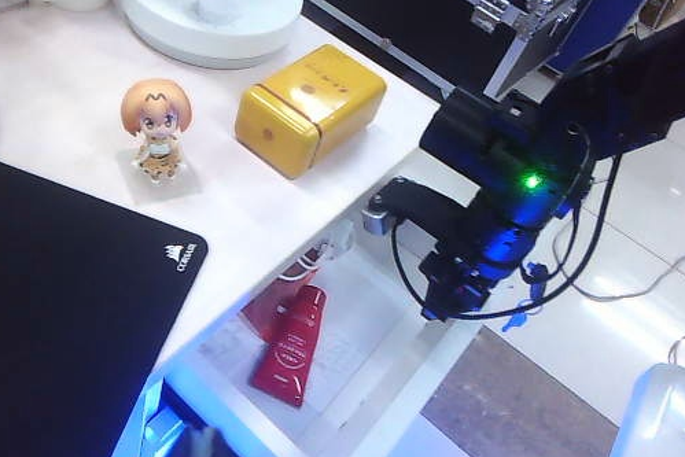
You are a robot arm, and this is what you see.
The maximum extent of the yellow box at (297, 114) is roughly 14.2cm.
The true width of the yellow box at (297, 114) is 8.9cm.
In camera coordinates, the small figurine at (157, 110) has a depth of 48.1cm.
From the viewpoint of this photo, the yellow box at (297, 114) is 55.6cm away.
